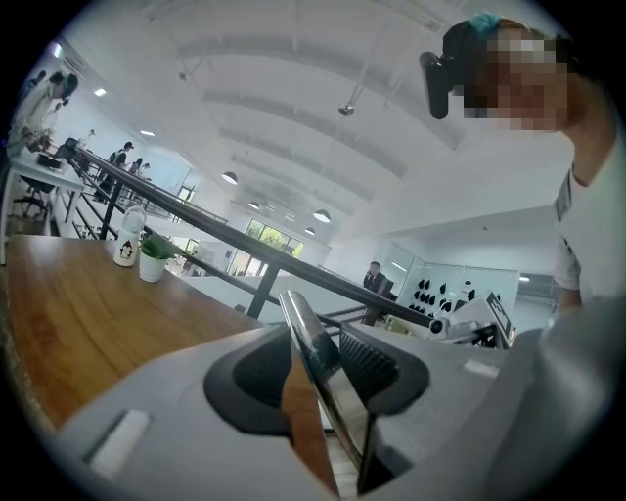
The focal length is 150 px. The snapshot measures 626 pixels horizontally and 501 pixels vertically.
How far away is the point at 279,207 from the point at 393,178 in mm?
4011

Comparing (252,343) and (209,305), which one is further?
(209,305)

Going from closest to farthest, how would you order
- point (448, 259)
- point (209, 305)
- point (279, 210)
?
point (209, 305) < point (448, 259) < point (279, 210)

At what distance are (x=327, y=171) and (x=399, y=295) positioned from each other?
3.771 m

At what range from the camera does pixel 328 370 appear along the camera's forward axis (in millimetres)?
78

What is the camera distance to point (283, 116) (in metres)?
2.565

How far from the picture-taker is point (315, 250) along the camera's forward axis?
5.496 m

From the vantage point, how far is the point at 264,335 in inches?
3.05

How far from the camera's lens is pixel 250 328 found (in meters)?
0.459

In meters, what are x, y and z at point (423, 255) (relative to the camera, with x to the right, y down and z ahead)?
(2.837, 0.114, 3.366)

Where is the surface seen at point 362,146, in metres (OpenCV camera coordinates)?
(0.995, -2.189, 2.615)

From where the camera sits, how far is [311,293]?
2.183m

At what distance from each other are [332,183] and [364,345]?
14.413ft

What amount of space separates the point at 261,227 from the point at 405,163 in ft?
16.141

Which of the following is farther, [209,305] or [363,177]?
[363,177]

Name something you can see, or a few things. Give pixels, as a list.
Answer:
- small potted plant [152,262]
- metal clip [329,392]
- white bottle [126,240]

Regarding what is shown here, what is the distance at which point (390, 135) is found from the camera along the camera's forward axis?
209.1 cm

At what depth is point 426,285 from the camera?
3176 millimetres
